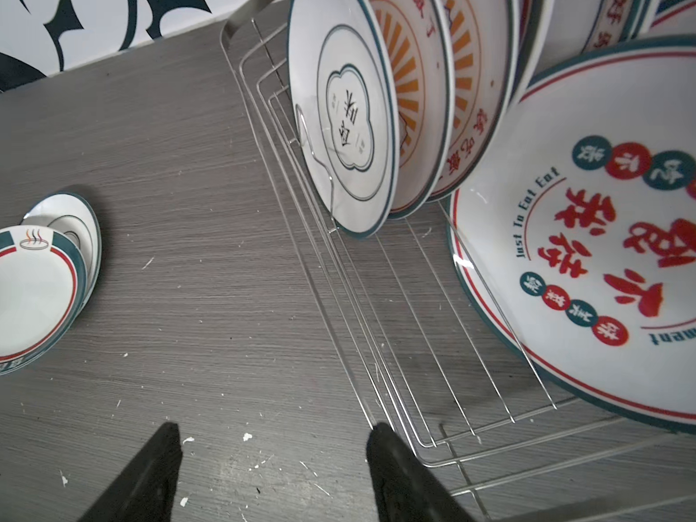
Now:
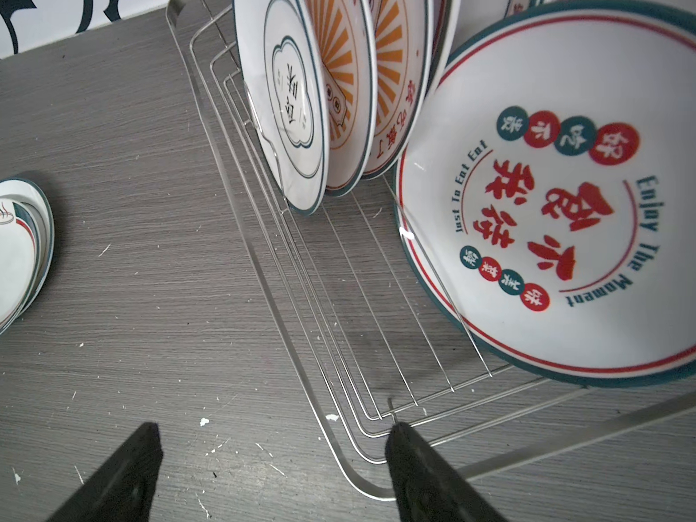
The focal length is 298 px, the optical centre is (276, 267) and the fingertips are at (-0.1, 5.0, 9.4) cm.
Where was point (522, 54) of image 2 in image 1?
[610, 87]
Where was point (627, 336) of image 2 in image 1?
out of view
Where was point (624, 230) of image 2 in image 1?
out of view
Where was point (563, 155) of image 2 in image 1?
[654, 189]
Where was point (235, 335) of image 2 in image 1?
[278, 351]
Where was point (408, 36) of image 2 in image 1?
[480, 64]
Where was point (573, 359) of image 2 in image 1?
[657, 401]
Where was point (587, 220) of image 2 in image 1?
[680, 257]
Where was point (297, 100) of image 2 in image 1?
[354, 125]
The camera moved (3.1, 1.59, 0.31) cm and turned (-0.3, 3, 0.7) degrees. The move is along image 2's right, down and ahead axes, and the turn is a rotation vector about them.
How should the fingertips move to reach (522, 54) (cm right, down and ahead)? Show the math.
In image 1: (610, 87)
Lens distortion: small
Corrected for the turn = (610, 87) rotated by (0.3, -3, -0.7) degrees = (576, 91)
Shift in x = 576 − 522 = 54 px
Pixels from centre = 576 − 276 = 300 px
Depth = (focal length × move right − pixels from centre × move ahead) / shift = (298 × 3.1 − 300 × 0.31) / 54 = (923.8 − 93) / 54 = 830.8 / 54 = 15.4 cm
Right of the camera ≈ 12.8 cm
Down from the camera ≈ -10.3 cm
From the fingertips = (right, down, depth) − fingertips = (12.8, -10.3, 15.4) − (-0.1, 5.0, 9.4) = (12.9, -15.3, 6.0) cm
Is that point where the fingertips would close? no
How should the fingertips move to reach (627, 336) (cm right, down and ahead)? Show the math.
In image 1: out of view, so can't triangulate
Depth by eye ≈ 15.5 cm
Right of the camera ≈ 18.4 cm
Down from the camera ≈ 3.3 cm
From the fingertips = (right, down, depth) − fingertips = (18.4, 3.3, 15.5) − (-0.1, 5.0, 9.4) = (18.5, -1.7, 6.1) cm
Is that point where the fingertips would close? no
